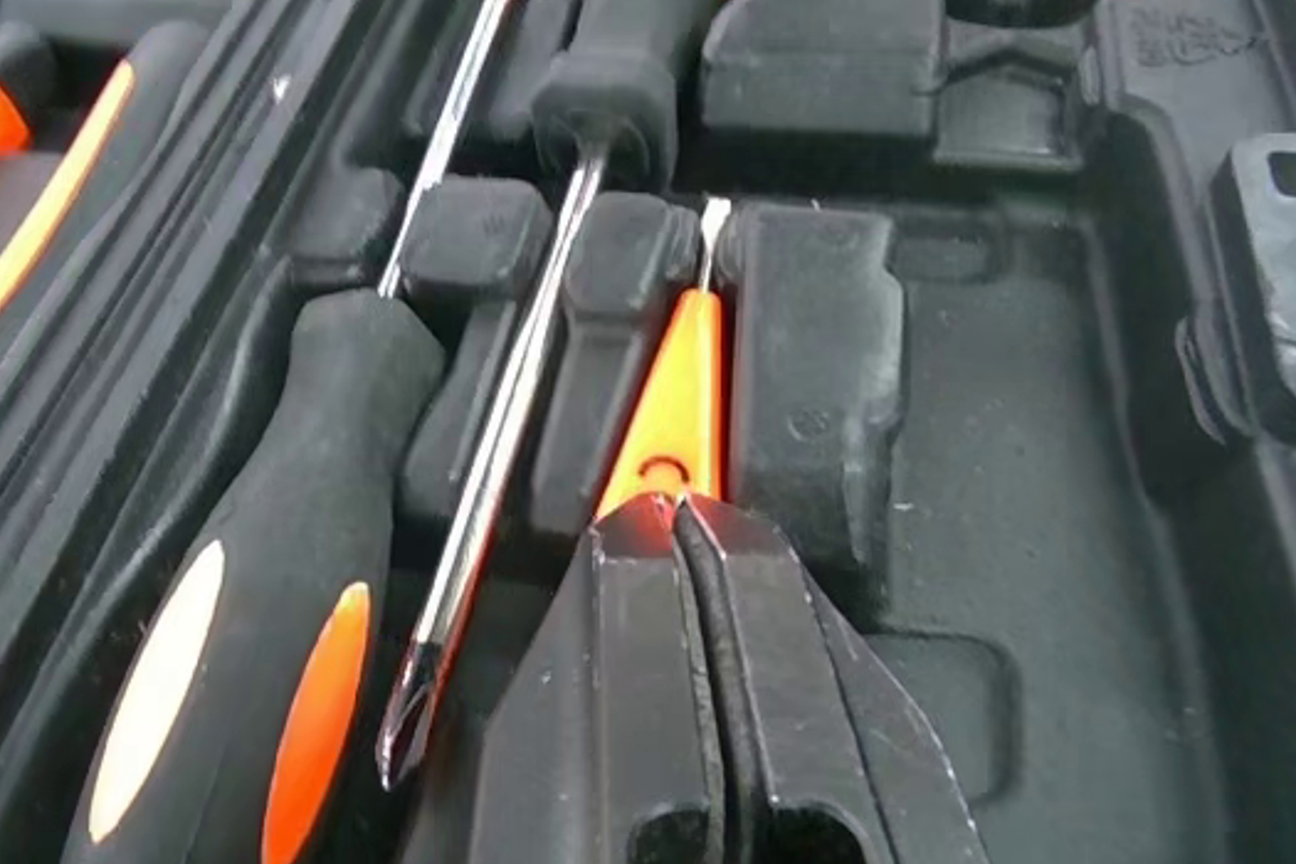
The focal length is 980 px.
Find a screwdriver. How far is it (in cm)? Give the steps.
Position in the image: (211, 783)
Endpoints: (159, 613), (360, 680)
Span in pixels = sqrt((360 - 159)**2 + (680 - 613)**2) = 212 px
Physical span ~ 2.2 cm
Depth = focal length * physical span / span in pixels = 980 * 2.2 / 212 = 10.2 cm
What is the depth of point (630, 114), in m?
0.141
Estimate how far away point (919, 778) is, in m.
0.061
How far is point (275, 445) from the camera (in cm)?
11.4
